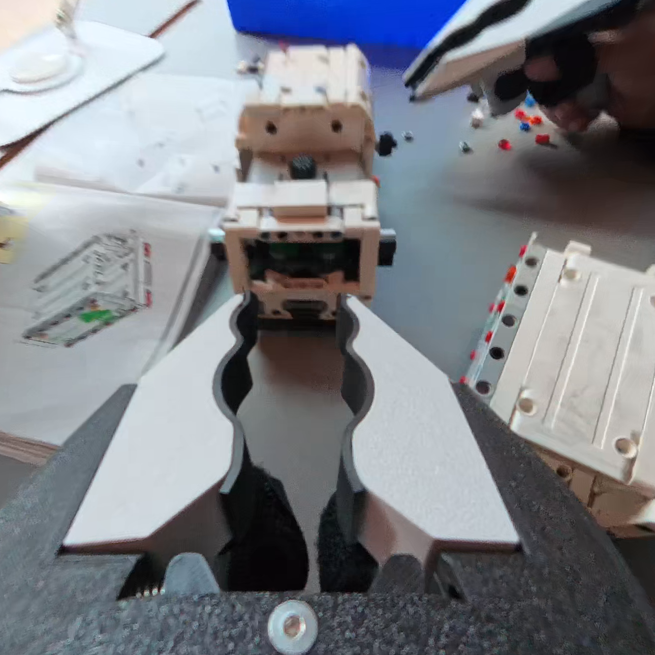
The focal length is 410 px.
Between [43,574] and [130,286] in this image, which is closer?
[43,574]

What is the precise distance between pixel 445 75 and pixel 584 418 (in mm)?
225

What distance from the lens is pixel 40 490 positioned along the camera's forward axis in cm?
6.6

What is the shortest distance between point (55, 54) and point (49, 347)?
0.386 m

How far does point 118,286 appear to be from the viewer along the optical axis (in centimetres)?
25.1

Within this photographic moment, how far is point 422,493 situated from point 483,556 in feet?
0.041

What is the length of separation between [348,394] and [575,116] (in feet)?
1.045

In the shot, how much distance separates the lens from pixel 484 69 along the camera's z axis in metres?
0.263

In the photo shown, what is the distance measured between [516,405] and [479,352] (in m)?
0.041

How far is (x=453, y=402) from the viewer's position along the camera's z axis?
0.092 m

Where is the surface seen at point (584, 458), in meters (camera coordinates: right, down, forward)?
(0.087, 0.045, 0.145)

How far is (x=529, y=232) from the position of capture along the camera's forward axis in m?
0.286

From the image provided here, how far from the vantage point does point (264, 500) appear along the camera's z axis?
184 millimetres

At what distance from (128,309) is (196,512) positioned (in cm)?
20.9

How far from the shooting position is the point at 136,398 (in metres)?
0.087

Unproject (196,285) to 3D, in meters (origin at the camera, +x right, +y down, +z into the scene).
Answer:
(-0.082, -0.026, 0.249)

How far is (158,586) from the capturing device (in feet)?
0.200

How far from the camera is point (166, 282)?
0.251 m

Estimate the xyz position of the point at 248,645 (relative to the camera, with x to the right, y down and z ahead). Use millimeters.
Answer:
(-9, 37, 46)
